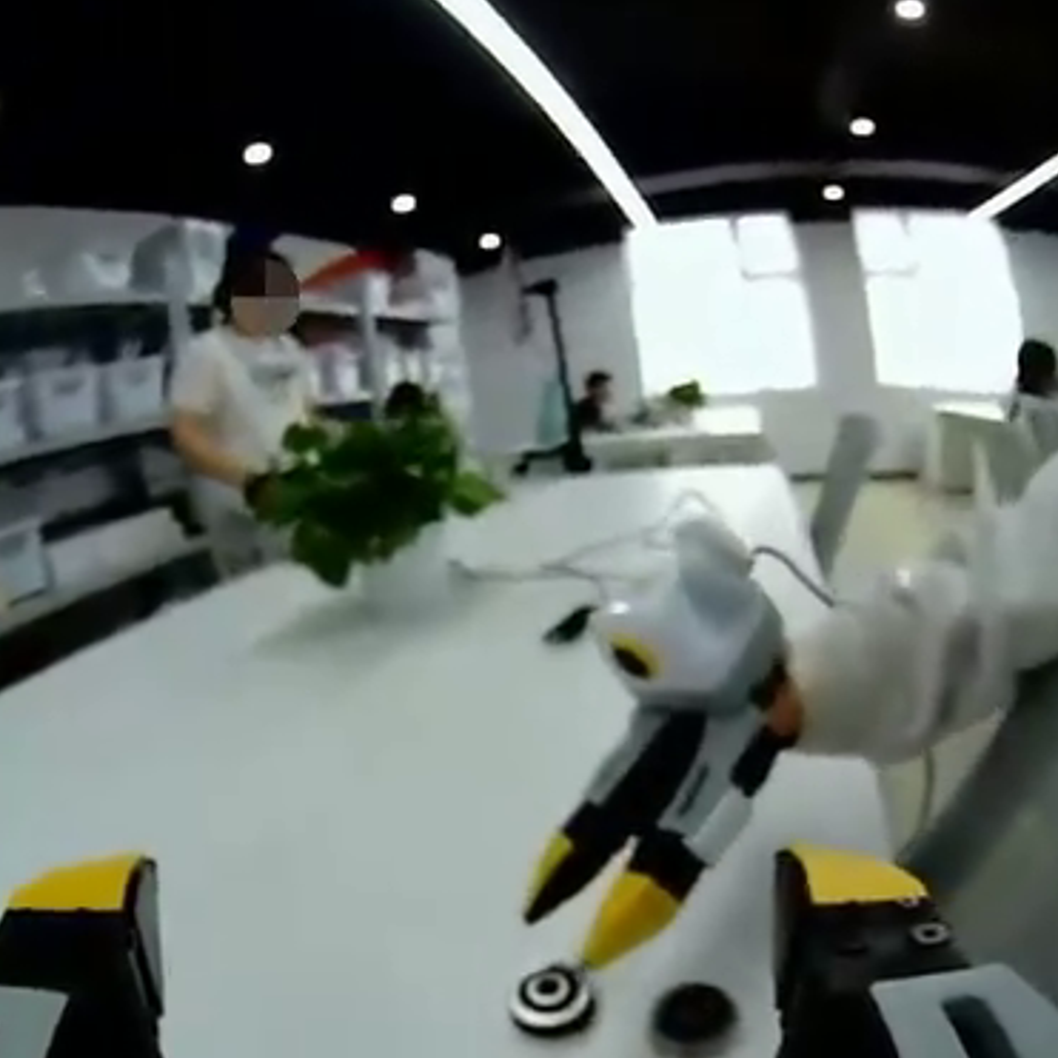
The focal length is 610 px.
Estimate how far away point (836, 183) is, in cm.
349.8
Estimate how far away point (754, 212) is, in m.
4.12
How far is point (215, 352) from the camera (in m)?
1.44
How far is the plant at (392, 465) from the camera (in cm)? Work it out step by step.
Actual size ≈ 28.5 cm
Edge pixels: (278, 526), (455, 433)
Size in pixels = √((455 - 278)² + (526 - 433)²) = 200 px
Distance = focal length · actual size / size in pixels = 610 · 28.5 / 200 = 86.9 cm
